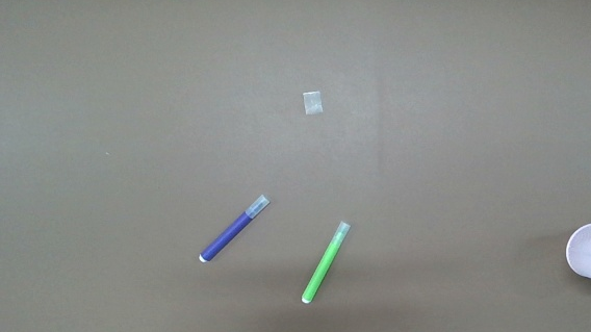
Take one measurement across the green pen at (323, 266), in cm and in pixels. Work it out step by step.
True span ≈ 12.9 cm
Endpoints: (305, 302), (345, 223)
Span in the image = √((345 - 305)² + (302 - 223)²) = 89 px
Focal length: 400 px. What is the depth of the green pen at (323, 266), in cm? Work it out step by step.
Distance = focal length · true span / span in the image = 400 · 12.9 / 89 = 58.0 cm
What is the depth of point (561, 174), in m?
0.581
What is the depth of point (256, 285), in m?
0.597
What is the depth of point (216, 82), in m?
0.563
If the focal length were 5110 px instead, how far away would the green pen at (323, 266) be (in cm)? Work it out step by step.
Distance = focal length · true span / span in the image = 5110 · 12.9 / 89 = 740.7 cm
